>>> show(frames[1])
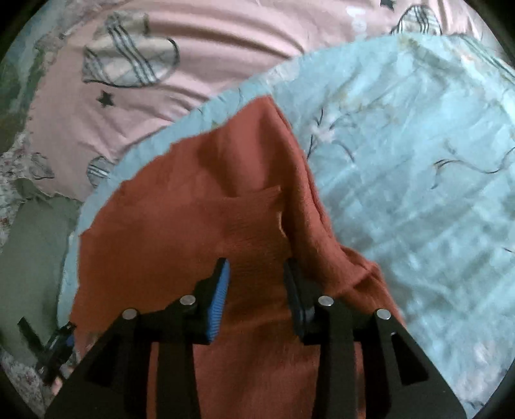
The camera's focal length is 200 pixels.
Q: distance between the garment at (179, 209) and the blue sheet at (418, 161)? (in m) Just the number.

0.243

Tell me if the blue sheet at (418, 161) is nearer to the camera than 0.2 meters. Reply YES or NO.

YES.

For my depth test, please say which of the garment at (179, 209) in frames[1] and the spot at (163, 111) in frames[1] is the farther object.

spot at (163, 111) in frames[1]

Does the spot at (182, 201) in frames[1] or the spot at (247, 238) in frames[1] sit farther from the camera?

spot at (182, 201) in frames[1]

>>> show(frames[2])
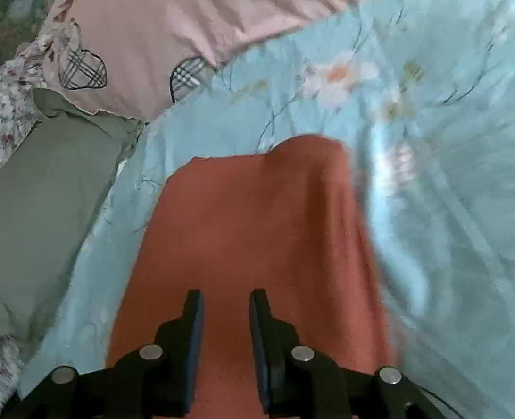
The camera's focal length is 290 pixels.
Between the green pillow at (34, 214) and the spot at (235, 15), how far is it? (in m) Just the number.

0.557

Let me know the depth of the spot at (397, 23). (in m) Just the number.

0.295

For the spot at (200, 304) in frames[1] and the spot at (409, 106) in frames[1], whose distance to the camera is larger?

spot at (409, 106) in frames[1]

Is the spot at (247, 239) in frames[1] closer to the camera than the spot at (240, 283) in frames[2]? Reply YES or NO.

YES.

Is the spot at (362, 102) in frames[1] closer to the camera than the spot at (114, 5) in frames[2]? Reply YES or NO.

YES.

